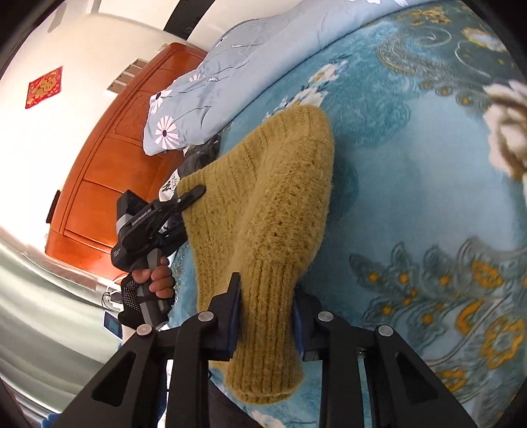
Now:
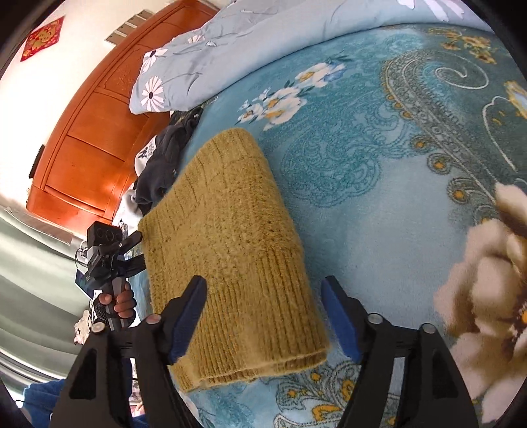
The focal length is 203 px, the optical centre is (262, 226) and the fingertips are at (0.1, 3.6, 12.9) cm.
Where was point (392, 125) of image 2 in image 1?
[401, 82]
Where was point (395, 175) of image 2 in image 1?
[420, 107]
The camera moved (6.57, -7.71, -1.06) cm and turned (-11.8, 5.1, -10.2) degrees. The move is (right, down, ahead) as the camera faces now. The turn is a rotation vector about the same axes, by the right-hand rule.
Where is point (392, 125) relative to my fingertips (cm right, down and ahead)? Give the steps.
Match in image 1: (401, 82)
Lens distortion: too large to triangulate
Depth: about 14.1 cm
Right of the camera: about 12.0 cm
Down from the camera: about -9.4 cm
From the fingertips = (right, down, depth) - fingertips = (12.0, -9.4, 14.1) - (0.1, 3.6, 12.9) = (11.9, -13.0, 1.2) cm
Between the fingers? no
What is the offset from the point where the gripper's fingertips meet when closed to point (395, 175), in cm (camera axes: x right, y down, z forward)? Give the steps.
Match in image 1: (420, 107)
Lens distortion: too large to triangulate
Depth: about 13.0 cm
Right of the camera: about 10.4 cm
Down from the camera: about -4.0 cm
From the fingertips = (right, down, depth) - fingertips = (10.4, -4.0, 13.0) - (0.1, 3.6, 12.9) = (10.3, -7.6, 0.1) cm
Between the fingers? no
